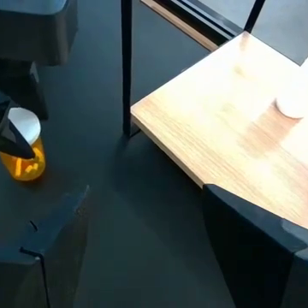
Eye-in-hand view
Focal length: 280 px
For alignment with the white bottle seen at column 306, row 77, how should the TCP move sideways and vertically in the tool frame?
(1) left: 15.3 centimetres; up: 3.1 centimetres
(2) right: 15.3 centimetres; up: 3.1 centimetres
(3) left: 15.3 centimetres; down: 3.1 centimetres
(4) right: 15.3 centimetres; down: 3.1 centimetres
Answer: (2) right: 15.3 centimetres; up: 3.1 centimetres
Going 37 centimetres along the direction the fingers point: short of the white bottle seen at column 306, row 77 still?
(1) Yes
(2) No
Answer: (2) No
